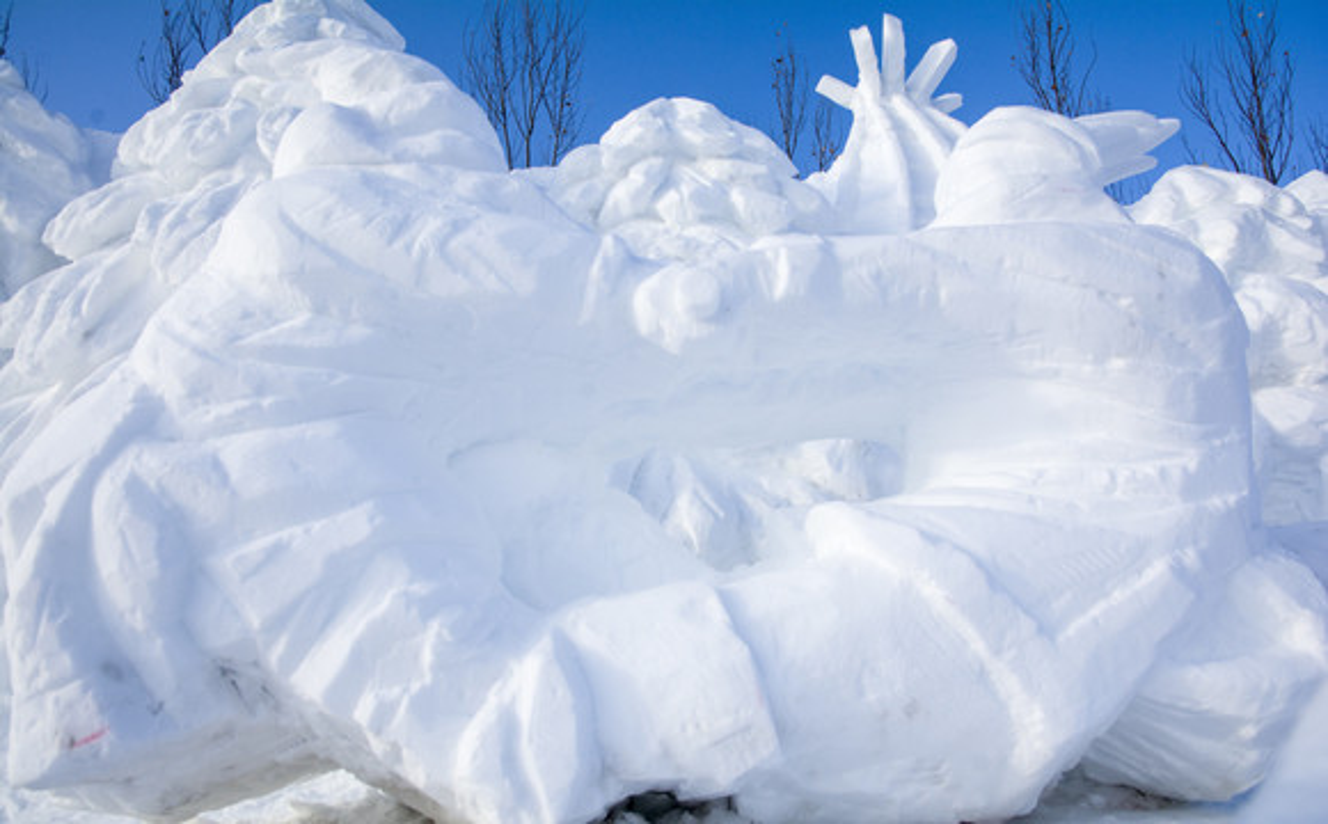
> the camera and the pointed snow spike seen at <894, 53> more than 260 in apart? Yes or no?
No
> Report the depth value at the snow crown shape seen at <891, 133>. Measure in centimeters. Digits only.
323.9
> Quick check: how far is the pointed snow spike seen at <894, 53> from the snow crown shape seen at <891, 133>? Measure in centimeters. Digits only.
33.6
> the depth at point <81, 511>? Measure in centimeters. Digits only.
146.7
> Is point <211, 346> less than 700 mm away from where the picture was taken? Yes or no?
No
